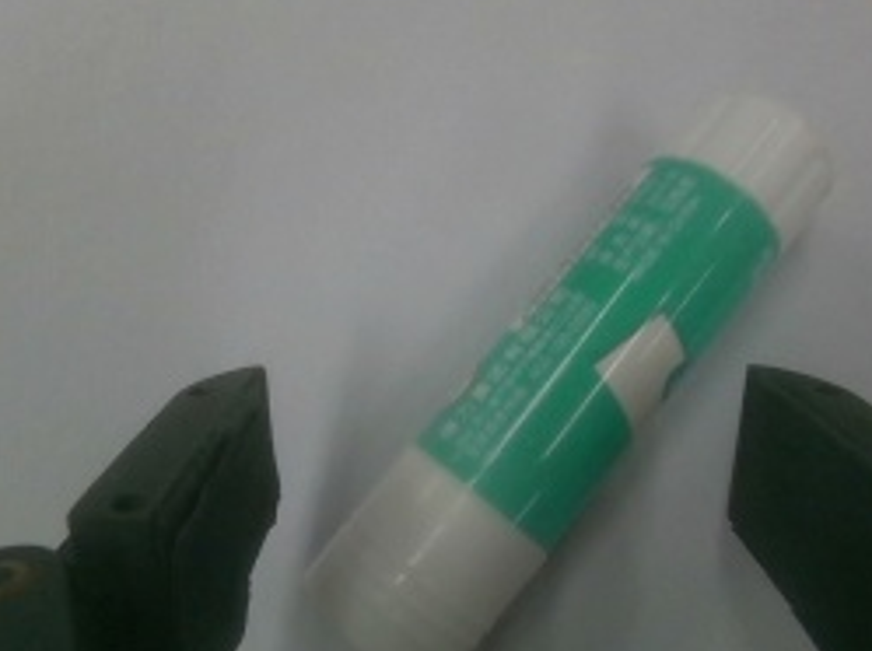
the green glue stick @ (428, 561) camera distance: 0.103 m
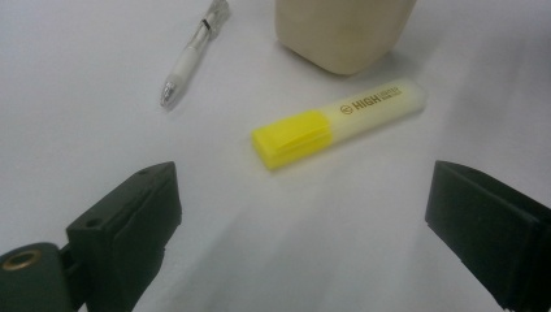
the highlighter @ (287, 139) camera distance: 0.151 m
